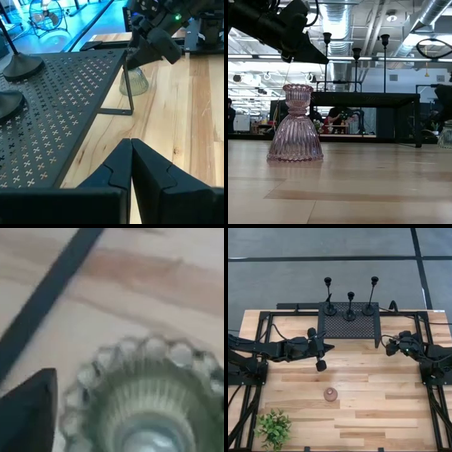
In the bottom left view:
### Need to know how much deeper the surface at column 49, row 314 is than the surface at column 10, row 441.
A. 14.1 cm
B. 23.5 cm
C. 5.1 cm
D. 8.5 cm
A

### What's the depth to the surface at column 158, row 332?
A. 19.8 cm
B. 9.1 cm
A

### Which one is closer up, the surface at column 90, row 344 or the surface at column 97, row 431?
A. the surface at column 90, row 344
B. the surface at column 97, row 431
B

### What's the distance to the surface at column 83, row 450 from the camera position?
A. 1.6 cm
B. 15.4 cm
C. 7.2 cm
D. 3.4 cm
C

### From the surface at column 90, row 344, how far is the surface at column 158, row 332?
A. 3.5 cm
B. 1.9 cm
A

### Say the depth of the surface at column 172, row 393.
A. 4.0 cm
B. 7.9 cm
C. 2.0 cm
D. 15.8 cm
B

